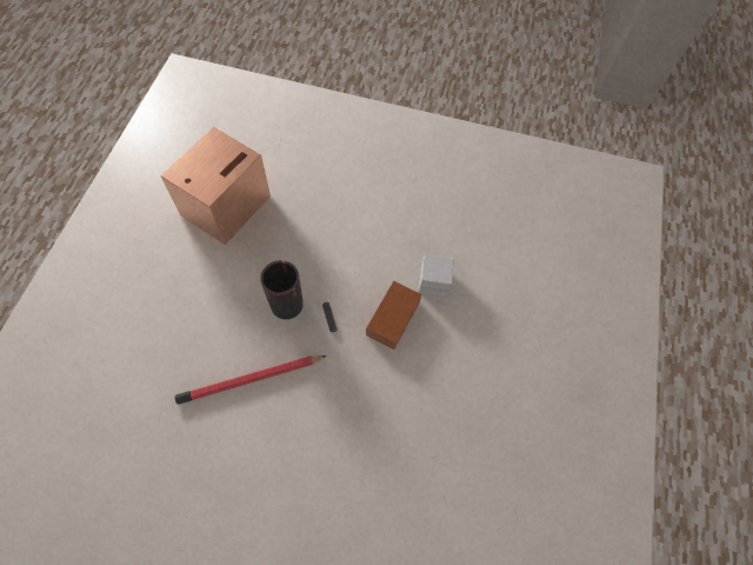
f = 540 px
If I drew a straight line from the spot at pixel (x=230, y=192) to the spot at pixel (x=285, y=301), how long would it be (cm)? 12.3cm
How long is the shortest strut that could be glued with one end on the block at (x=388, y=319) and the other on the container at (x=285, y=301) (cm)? 6.9cm
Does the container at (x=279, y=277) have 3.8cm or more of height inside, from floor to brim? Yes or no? yes
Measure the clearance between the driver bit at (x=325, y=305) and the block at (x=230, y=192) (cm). 12.5cm
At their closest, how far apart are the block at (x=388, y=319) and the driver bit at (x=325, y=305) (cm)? 2.8cm
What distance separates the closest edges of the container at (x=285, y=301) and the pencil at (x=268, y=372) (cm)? 4.4cm
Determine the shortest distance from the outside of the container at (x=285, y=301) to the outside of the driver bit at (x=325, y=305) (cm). 1.9cm
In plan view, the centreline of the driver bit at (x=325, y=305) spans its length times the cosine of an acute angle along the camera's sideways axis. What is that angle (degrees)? 72°
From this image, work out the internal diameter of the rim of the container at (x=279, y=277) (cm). 3.0cm
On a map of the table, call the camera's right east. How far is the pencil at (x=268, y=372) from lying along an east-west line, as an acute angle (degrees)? 18°
